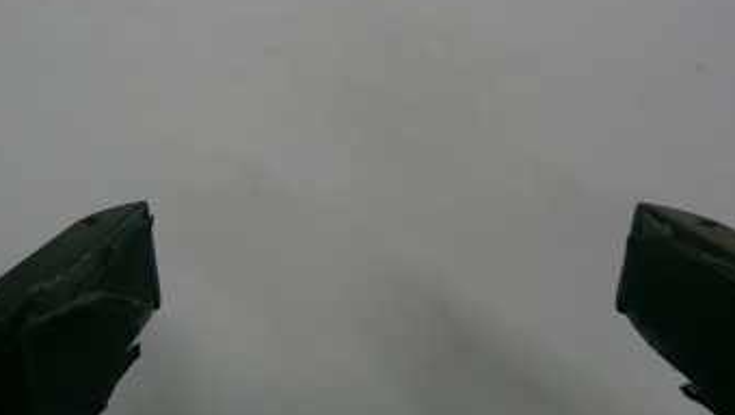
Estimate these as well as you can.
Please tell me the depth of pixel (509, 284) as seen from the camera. 15.0 centimeters.
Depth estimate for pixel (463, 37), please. 18.3 centimeters.
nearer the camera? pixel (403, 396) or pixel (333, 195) Pixel (403, 396).
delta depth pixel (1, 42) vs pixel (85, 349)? 11.8 centimeters.
